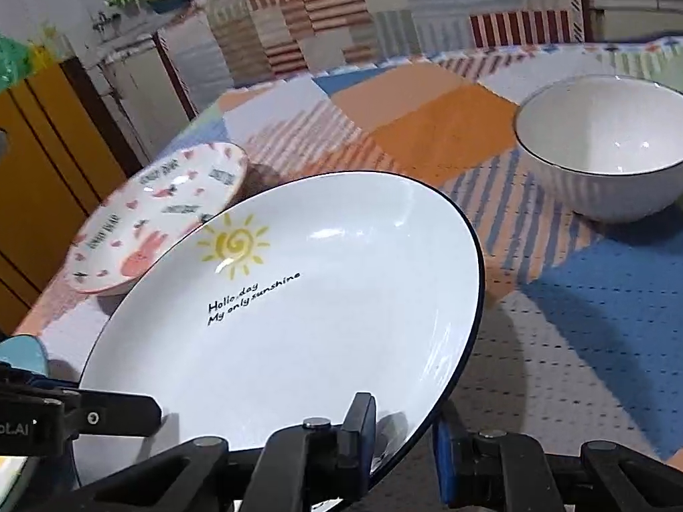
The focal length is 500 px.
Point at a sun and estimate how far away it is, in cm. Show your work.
Position in the image: (237, 245)
Edges: (217, 264), (252, 222)
Apparent span = sqrt((252 - 217)^2 + (264 - 222)^2) = 55 px
True span: about 2.8 cm
Distance from the camera = focal length * true span / apparent span = 500 * 2.8 / 55 = 25.5 cm
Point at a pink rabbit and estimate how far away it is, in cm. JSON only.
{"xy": [147, 247], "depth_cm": 40.8}
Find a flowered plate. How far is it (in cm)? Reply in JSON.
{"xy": [192, 184], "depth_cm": 45.9}
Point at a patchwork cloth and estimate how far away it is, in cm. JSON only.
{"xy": [624, 332], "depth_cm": 23.3}
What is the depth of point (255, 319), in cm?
22.3
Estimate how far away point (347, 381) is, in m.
0.180
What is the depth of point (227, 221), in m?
0.250
